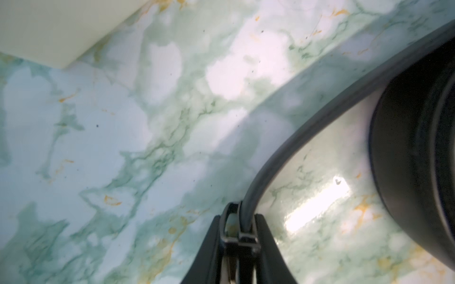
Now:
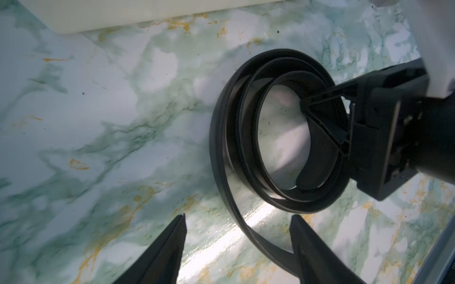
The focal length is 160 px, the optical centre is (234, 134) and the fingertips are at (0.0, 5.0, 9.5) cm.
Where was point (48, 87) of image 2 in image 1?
[69, 128]
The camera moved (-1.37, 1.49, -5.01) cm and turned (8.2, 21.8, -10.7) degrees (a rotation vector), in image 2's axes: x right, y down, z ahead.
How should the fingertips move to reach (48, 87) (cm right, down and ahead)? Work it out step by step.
In image 1: (69, 128)
Lens distortion: small
With the camera's turn undone = (69, 128) rotated by (-8.2, -21.8, 10.7) degrees = (-142, 92)
Disparity in x = -142 - 48 = -190 px
Pixels from centre = -142 - 234 = -376 px
Depth = (focal length · move right - pixels from centre · move ahead) / disparity = (160 · (-1.37) - (-376) · (-5.01)) / (-190) = (-219.2 - 1883.76) / (-190) = -2102.96 / (-190) = 11.1 cm
Right of the camera ≈ -13.0 cm
Down from the camera ≈ -3.0 cm
Offset = (right, down, depth) - fingertips = (-13.0, -3.0, 11.1) - (0.0, 5.0, 9.5) = (-13.0, -8.0, 1.6) cm
Would the fingertips close on that exact spot? no
